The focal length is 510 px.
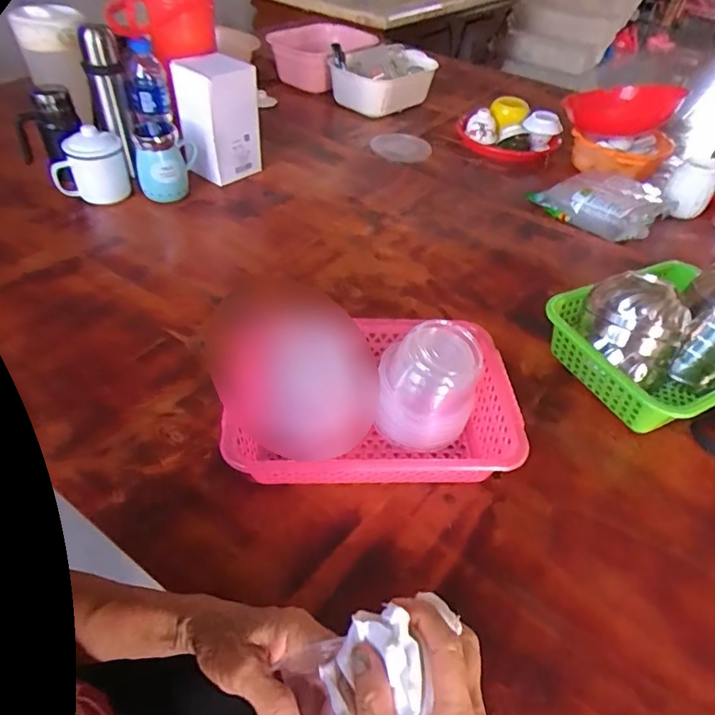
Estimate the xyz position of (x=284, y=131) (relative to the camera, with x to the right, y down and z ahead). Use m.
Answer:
(-0.178, -0.554, 1.253)

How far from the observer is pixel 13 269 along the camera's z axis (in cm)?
77.7

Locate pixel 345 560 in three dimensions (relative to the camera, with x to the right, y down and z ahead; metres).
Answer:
(-0.012, 0.198, 0.498)

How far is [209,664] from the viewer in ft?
1.068

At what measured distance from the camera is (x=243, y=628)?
33.3 centimetres

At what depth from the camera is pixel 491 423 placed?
1.886ft

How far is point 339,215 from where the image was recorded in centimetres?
101.1

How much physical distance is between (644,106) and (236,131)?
2.857 feet

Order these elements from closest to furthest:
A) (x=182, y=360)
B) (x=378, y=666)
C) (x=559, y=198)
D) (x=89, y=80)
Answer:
(x=378, y=666) < (x=182, y=360) < (x=89, y=80) < (x=559, y=198)

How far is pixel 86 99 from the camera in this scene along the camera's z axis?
36.90 inches

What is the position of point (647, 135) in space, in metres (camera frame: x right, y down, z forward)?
(0.662, -0.506, 1.164)

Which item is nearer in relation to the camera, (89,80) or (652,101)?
(89,80)

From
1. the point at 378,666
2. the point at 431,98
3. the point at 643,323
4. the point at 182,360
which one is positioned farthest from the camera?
the point at 431,98

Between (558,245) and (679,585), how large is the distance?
64.1cm

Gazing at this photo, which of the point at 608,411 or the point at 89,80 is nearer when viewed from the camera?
the point at 608,411

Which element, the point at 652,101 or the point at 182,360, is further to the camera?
the point at 652,101

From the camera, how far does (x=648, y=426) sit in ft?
2.078

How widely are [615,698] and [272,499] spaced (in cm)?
35.5

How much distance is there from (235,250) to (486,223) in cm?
50.5

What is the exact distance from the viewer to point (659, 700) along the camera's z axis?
1.428ft

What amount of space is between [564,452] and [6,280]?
2.719 ft

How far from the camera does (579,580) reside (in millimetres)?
506

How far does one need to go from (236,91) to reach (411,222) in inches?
15.44
